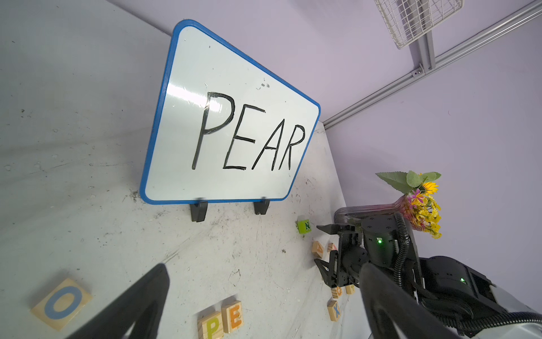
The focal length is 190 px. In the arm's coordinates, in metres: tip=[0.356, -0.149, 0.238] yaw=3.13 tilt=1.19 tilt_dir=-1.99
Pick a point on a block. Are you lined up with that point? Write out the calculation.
Block: pixel (65, 301)
Where the gripper would land if lowered straight down: (140, 285)
Error right in the image ~ -0.063 m
Error up in the image ~ -0.014 m
Image right, in the arm's axes = (cos(yaw), sin(yaw)) = (cos(3.13), sin(3.13)) = (-1.000, 0.012)
Image up, in the arm's axes = (-sin(yaw), cos(yaw)) = (-0.012, -1.000)
Move = error right * image right + error up * image up = -0.063 * (-1.000, 0.012) + (-0.014) * (-0.012, -1.000) = (0.063, 0.013) m
New position = tip + move = (0.356, -0.149) + (0.063, 0.013) = (0.419, -0.136) m
Distance to move = sqrt(0.063**2 + 0.013**2) = 0.064 m
Lined up (within 0.02 m)? 0.064 >= 0.02, so no
